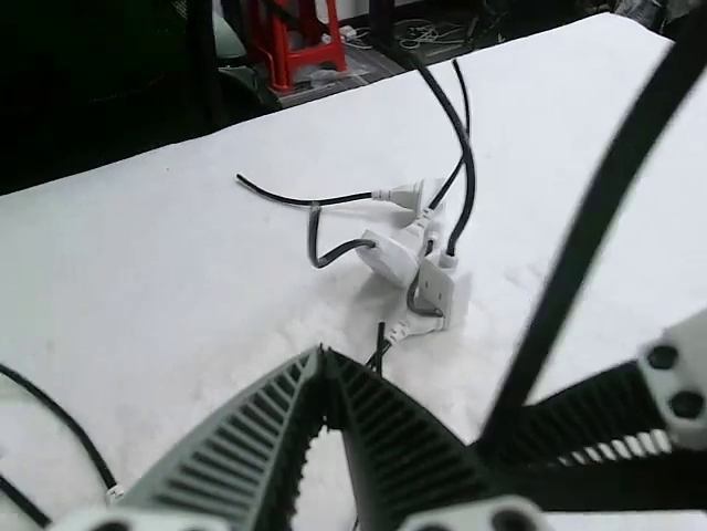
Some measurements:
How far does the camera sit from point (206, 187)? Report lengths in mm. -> 416 mm.
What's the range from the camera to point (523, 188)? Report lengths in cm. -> 38.1 cm.
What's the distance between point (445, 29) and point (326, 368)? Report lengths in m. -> 2.164 m.
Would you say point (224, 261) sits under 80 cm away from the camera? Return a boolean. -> True
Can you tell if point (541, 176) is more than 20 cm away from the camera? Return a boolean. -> True
